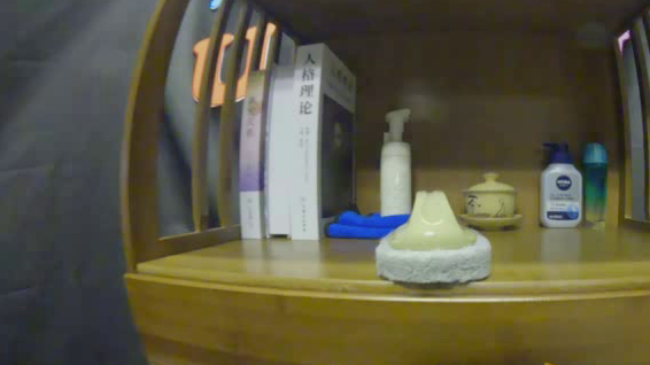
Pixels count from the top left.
Query: Give me the range from the camera to the countertop at <624, 270>.
(A) 0.17 metres
(B) 0.11 metres
(C) 0.27 metres
Result: A
Query: How far away from the viewer does the spot at pixel <481, 129> sit?
(A) 0.32 metres
(B) 0.52 metres
(C) 0.83 metres
Result: B
Query: Estimate how far from the lens the spot at pixel <458, 186> is.
(A) 0.26 metres
(B) 0.53 metres
Result: B
Query: What's the z-distance of the spot at pixel <549, 336> from the camera?
(A) 0.16 metres
(B) 0.04 metres
(C) 0.34 metres
(D) 0.08 metres
Result: A
Query: Is it more than 0.2 metres from the camera to the spot at pixel <230, 153>?
(A) No
(B) Yes
Result: B
